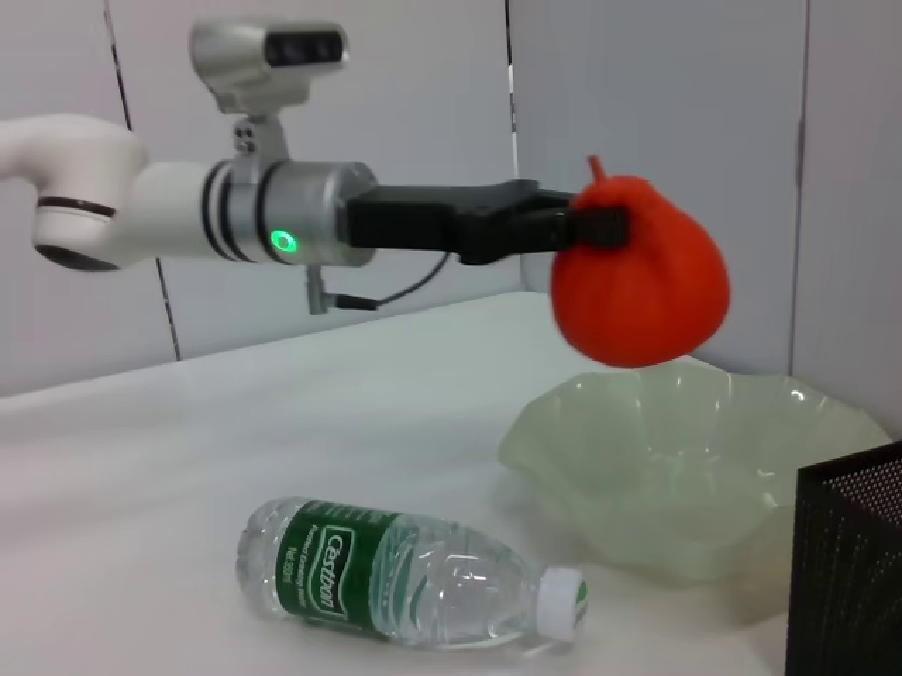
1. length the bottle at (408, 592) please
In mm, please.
177 millimeters
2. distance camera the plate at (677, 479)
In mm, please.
562 millimeters
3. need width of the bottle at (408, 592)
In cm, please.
6.2 centimeters
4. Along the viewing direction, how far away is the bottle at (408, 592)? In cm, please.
40.5 centimeters
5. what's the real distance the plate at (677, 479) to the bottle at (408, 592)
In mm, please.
231 millimeters
